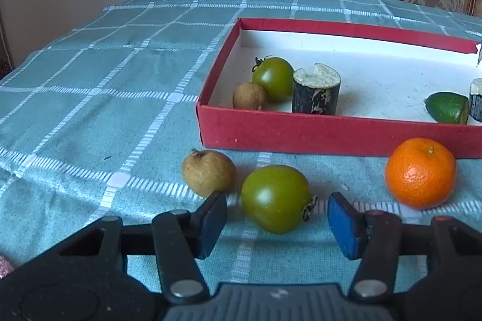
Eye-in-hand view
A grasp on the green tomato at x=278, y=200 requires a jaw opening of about 3.3cm.
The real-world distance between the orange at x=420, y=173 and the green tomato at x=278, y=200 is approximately 7.8cm.
